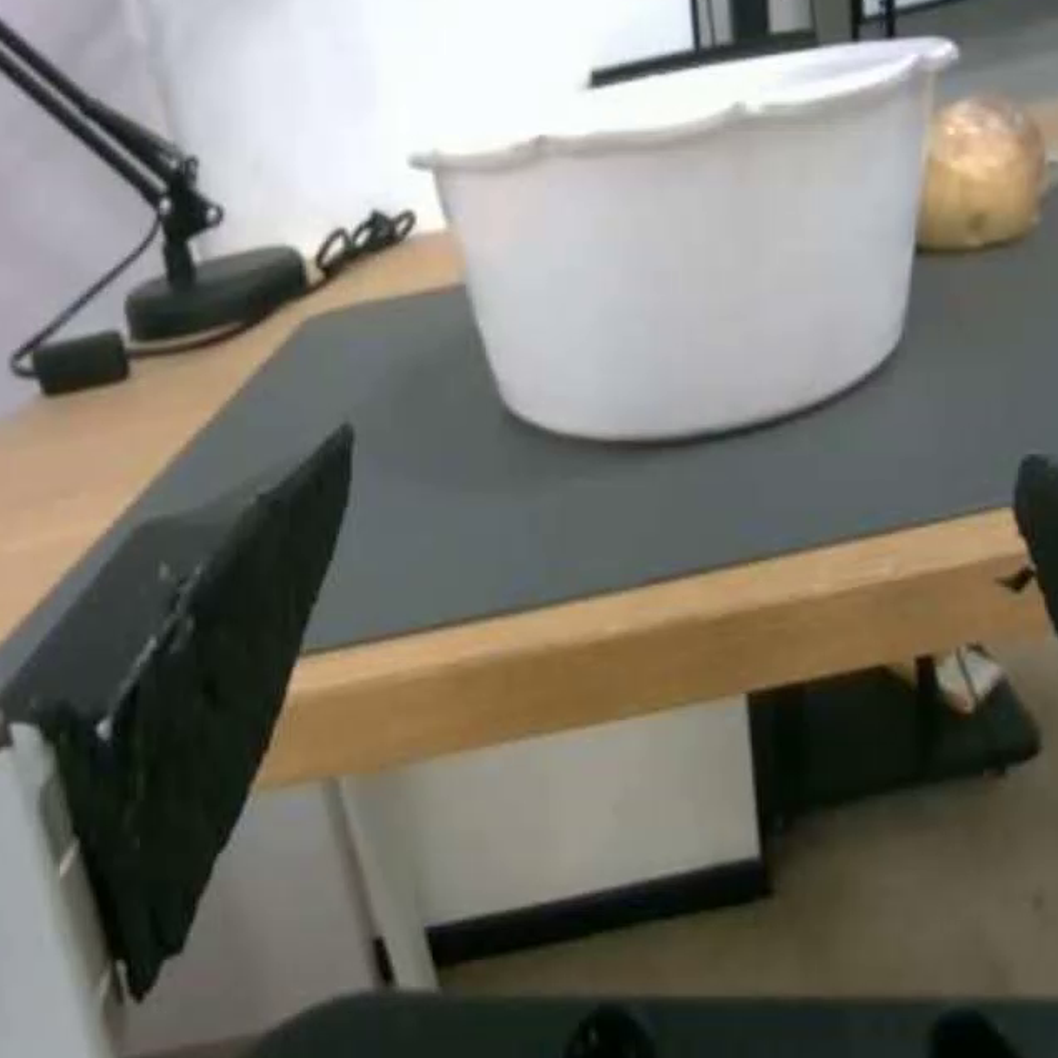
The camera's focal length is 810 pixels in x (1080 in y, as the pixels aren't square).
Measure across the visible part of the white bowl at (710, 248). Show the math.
Actual size: about 18.4 cm
Opposite edges: (469, 297), (916, 208)
Size in the image = sqrt((916 - 469)^2 + (297 - 208)^2) = 456 px
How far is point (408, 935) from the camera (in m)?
1.071
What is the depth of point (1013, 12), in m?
2.964
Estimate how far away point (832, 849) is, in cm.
120.8
